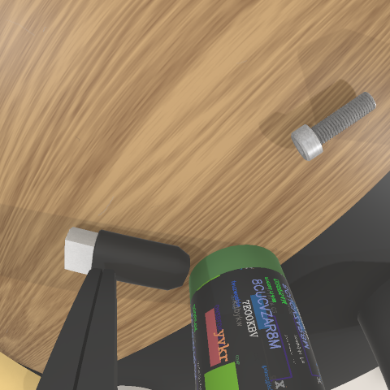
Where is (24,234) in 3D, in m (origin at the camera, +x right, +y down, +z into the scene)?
(-0.084, 0.020, 0.113)

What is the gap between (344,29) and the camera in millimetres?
77

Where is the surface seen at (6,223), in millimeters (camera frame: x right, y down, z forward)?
(-92, 14, 109)

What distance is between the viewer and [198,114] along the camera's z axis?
0.301 feet

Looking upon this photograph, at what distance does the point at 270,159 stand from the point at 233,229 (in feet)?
0.12

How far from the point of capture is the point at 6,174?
96 millimetres

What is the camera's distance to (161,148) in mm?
97

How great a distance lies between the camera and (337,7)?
7.2 cm

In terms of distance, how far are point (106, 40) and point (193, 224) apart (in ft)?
0.27

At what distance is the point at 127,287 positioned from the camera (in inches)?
5.38

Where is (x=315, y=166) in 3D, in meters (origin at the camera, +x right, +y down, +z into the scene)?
(0.052, -0.012, 0.107)

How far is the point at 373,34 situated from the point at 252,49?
0.177ft

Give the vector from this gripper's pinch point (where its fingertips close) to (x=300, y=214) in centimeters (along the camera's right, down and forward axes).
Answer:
(8.6, -2.3, 1.7)

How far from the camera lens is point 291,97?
91 millimetres

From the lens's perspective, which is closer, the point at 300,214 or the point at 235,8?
the point at 235,8

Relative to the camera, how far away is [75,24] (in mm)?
70

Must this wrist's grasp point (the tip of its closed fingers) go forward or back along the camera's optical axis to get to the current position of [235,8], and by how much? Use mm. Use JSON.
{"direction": "back", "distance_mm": 29}

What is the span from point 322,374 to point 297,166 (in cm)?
31.6

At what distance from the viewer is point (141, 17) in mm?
72

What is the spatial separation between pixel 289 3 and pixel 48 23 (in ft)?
0.27

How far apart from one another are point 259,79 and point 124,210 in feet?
0.24
